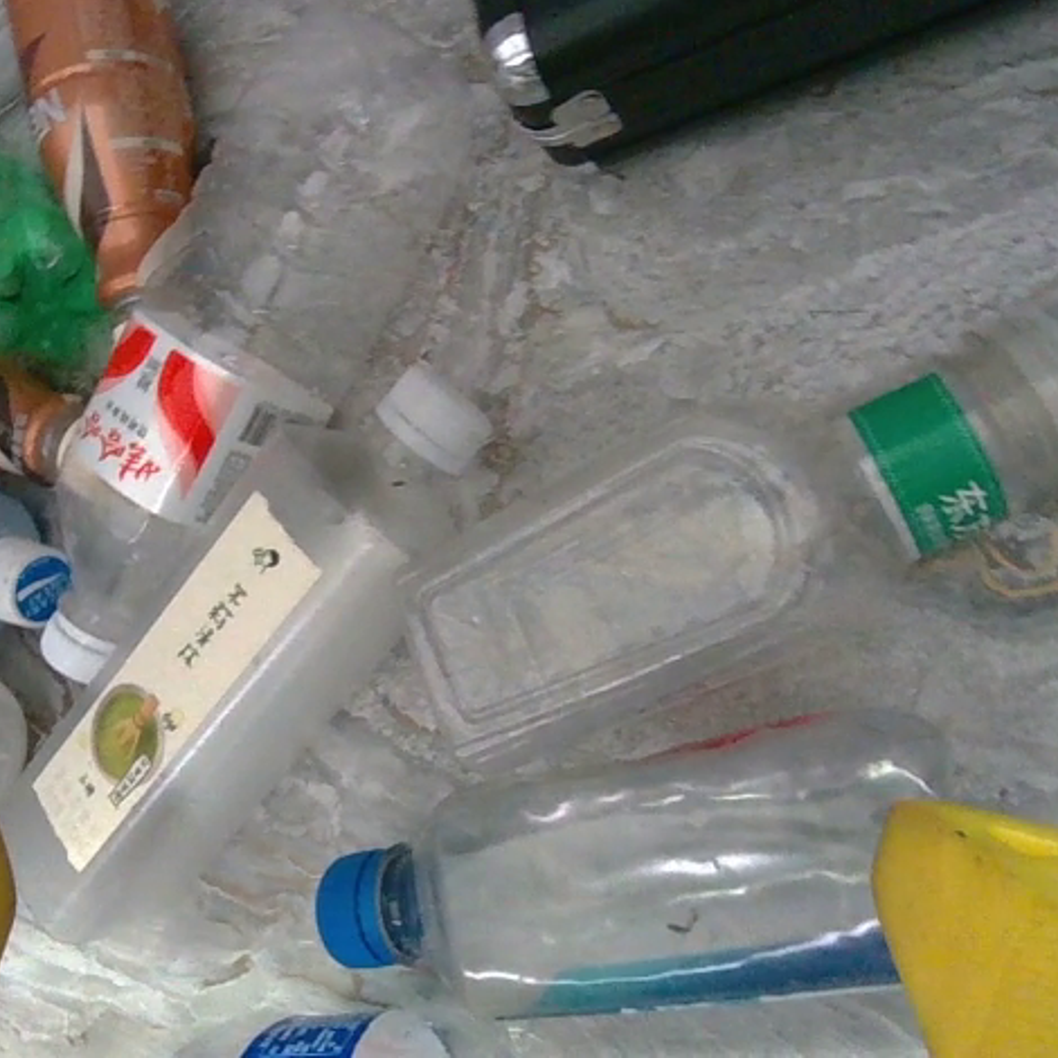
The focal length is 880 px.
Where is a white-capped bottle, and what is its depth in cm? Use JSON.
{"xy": [264, 635], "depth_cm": 23.8}
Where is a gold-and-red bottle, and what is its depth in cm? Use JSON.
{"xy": [104, 68], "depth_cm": 30.5}
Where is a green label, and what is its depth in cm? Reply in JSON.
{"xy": [924, 449], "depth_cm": 17.6}
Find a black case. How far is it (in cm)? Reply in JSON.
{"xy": [608, 61], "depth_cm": 21.3}
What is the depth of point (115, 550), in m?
0.27
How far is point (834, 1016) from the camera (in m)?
0.21
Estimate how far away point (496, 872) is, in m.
0.20
